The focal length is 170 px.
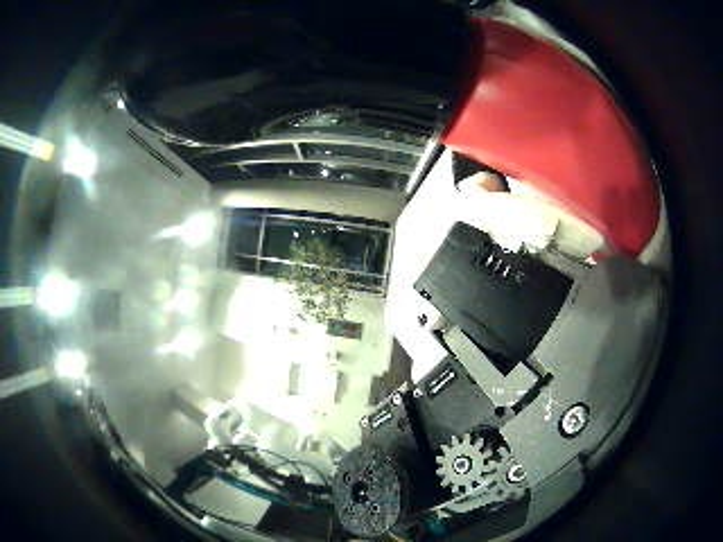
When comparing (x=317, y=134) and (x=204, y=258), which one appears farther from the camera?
(x=204, y=258)

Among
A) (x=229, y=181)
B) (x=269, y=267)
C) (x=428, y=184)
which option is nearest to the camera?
(x=428, y=184)

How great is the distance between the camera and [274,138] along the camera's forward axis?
1.967 m

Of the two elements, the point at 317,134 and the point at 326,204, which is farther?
the point at 326,204

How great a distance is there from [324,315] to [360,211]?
1863mm

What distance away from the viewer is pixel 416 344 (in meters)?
0.688

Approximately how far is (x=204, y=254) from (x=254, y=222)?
147.5cm

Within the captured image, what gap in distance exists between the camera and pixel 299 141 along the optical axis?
202.5 cm

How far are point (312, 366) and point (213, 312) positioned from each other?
2699mm

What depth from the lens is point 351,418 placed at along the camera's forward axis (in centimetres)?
295.7

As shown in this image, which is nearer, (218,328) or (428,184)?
(428,184)

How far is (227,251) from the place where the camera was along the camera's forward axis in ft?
11.637

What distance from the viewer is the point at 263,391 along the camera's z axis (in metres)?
2.978

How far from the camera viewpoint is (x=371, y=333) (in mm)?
3403

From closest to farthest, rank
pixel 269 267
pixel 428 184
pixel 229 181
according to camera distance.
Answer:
pixel 428 184 < pixel 229 181 < pixel 269 267

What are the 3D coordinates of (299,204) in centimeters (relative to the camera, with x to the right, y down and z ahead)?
(-111.7, -116.1, 294.8)

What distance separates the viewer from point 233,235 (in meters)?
3.766

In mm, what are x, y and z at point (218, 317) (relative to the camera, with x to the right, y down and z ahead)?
(-3332, 1186, 3174)

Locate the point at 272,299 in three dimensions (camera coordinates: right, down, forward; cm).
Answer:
(-186.5, 69.0, 336.1)

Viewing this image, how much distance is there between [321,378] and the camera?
125.50 inches

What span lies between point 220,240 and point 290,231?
1.837 meters

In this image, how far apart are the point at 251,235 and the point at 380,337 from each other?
391.8 cm

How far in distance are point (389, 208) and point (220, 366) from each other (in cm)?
519.5
